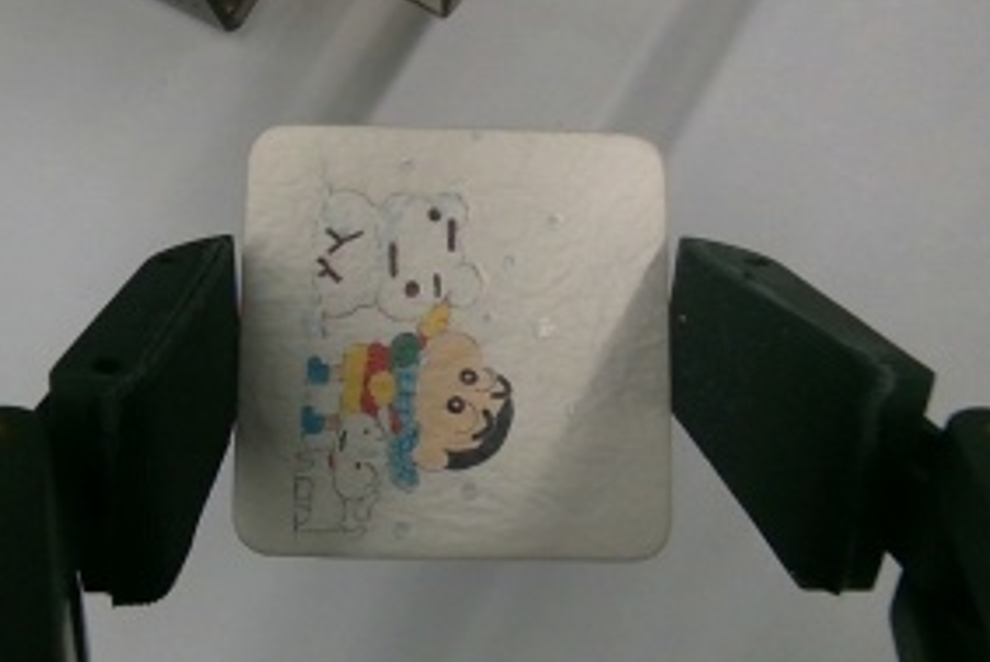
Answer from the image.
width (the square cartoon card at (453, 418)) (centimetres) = 5.6
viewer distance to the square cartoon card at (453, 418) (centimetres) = 9.9
